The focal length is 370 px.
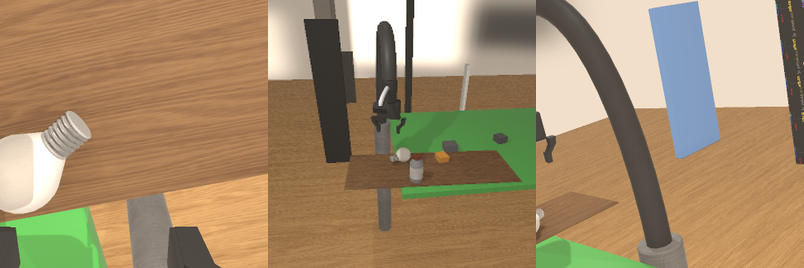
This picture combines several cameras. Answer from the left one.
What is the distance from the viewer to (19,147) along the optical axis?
25.0cm

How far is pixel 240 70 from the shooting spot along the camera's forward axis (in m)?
0.28

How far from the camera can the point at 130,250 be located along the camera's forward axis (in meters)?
1.32

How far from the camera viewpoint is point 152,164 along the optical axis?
310mm

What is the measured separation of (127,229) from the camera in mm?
1281

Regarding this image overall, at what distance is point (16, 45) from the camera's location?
265mm

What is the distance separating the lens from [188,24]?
0.27 meters

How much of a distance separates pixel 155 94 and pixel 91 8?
0.08 m

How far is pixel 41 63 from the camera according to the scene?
0.27 meters

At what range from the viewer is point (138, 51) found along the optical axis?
0.27 meters

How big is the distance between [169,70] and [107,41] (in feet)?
0.17

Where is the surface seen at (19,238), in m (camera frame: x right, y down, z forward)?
(-0.105, 0.095, 0.331)

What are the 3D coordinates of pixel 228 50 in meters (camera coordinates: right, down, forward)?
(0.070, -0.062, 0.278)

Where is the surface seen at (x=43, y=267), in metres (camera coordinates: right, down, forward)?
(-0.086, 0.127, 0.345)
